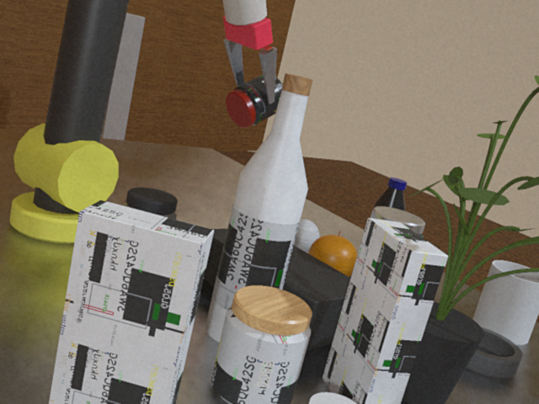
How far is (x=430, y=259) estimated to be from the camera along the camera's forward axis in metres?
0.540

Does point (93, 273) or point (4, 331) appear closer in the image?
point (93, 273)

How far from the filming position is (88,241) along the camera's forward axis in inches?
17.94

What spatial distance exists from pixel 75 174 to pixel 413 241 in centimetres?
48.1

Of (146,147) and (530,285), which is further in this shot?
(146,147)

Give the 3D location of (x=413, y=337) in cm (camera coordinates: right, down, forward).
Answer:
(13.2, 12.5, 56.1)

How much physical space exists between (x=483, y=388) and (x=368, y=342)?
9.12 inches

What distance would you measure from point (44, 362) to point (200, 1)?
15.562ft

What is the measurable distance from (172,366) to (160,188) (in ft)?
2.600

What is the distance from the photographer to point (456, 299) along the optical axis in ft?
2.115

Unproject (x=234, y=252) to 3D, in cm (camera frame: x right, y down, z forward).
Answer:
(-3.8, 5.5, 65.9)

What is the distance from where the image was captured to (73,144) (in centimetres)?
82.9

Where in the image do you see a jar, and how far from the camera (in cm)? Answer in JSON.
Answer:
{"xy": [252, 102], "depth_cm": 111.9}

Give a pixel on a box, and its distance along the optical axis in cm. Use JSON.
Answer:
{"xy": [383, 314], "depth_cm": 56.0}

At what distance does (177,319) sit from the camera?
46.1 cm

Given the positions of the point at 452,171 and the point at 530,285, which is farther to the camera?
the point at 530,285

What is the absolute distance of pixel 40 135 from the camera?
0.857m

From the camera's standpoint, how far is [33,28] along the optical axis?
386.7 centimetres

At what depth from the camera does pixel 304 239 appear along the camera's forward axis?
101.9 centimetres
